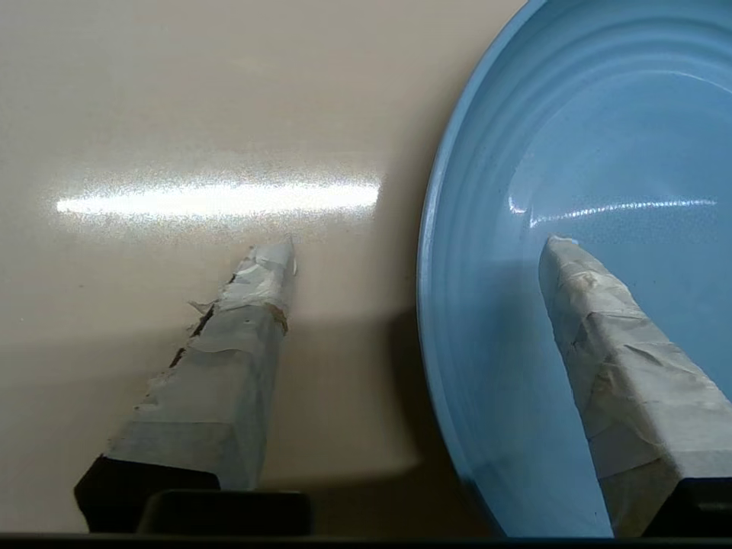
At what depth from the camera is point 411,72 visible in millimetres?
141

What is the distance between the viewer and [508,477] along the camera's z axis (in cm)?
13.4

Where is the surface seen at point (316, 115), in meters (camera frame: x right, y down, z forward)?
(-0.013, -0.043, 0.134)

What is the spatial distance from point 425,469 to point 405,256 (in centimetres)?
6.1

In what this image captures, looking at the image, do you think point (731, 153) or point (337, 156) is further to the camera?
point (731, 153)

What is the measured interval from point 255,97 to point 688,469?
0.123m

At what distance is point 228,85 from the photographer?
128 millimetres

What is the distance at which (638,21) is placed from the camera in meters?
0.147

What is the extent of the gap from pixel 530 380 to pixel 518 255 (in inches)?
1.46

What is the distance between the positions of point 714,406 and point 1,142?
156 millimetres

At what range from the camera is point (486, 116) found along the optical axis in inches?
5.31

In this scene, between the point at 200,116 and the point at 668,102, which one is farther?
the point at 668,102

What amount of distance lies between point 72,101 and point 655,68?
0.166 metres

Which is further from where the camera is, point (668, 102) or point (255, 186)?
point (668, 102)

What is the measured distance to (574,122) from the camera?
5.88 inches

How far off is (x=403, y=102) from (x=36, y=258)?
0.101m

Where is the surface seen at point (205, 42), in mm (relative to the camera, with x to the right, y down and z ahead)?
(-41, -59, 127)

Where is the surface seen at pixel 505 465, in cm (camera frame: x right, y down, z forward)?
(3.8, 5.3, 13.5)

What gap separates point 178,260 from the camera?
0.406 ft

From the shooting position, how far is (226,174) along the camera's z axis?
5.02 inches

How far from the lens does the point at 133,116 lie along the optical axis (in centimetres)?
12.2
